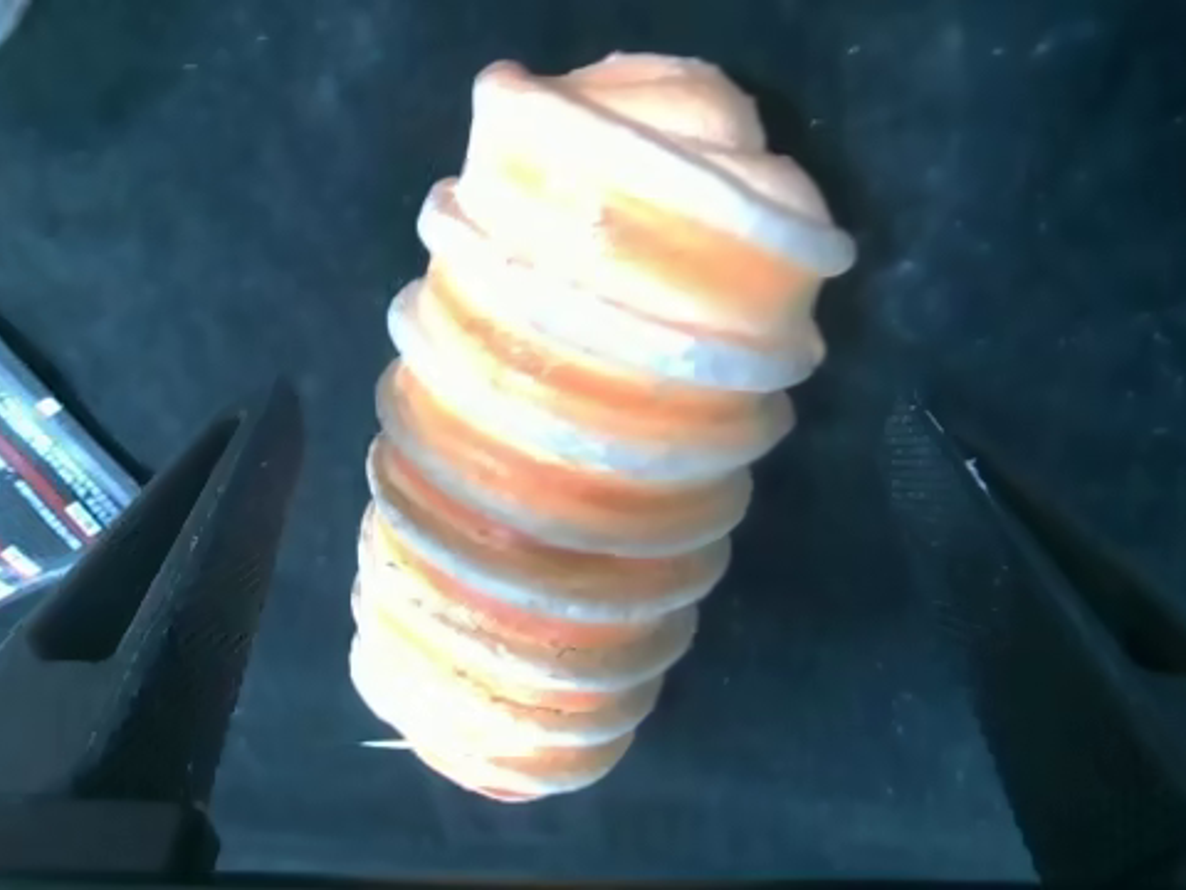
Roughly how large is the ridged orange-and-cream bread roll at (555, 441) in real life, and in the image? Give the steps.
Physical size ≈ 12.4 cm
Endpoints: (424, 760), (712, 65)
Size in pixels = √((712 − 424)² + (760 − 65)²) = 752 px
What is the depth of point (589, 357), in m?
0.10
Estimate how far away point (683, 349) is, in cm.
10.1
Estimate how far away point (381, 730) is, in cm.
22.5
